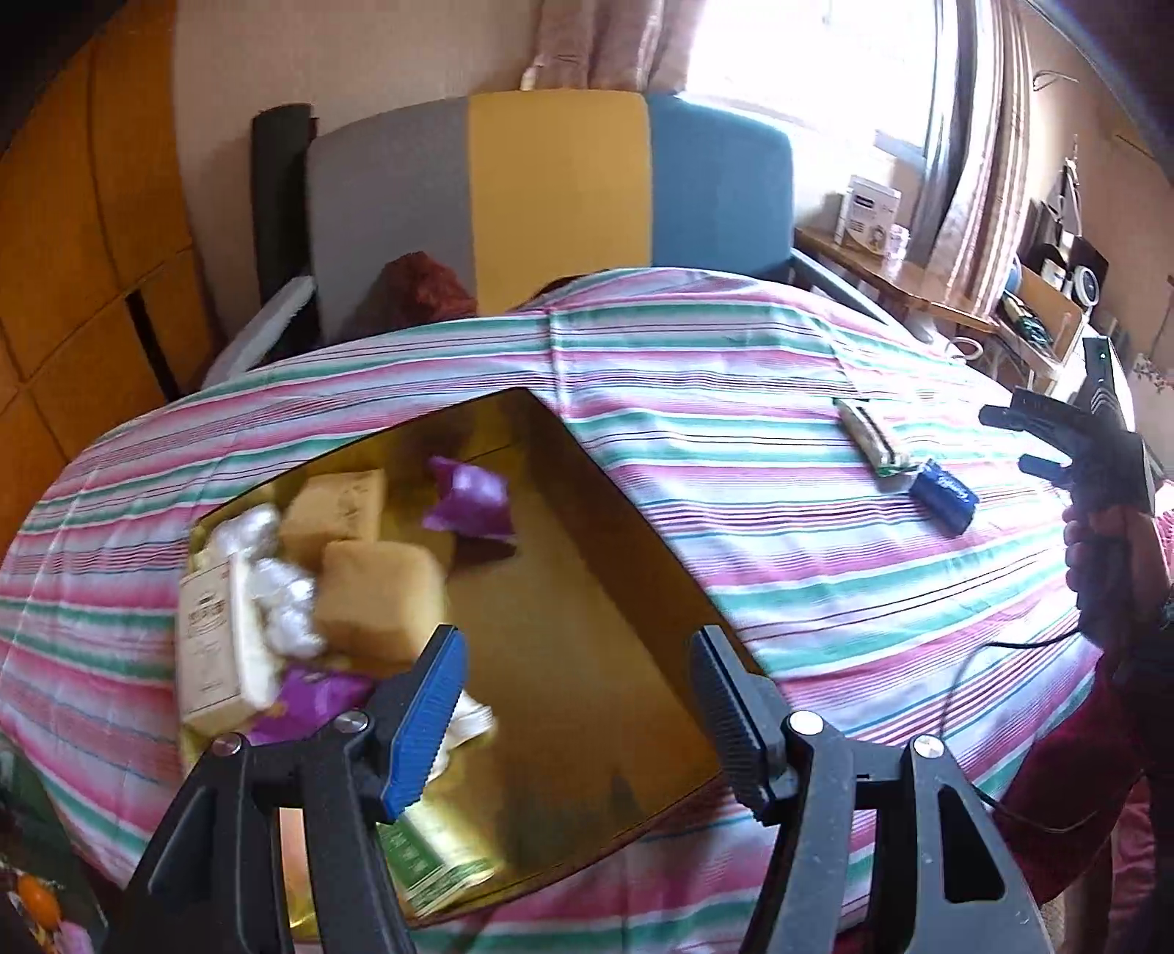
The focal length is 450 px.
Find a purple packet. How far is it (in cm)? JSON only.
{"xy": [475, 501], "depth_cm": 26.4}
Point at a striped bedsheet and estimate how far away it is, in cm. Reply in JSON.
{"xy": [698, 385], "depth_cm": 42.1}
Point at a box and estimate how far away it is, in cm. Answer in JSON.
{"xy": [870, 207], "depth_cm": 84.5}
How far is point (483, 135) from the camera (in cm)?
67.0
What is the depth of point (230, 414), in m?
0.40
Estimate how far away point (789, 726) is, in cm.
7.1
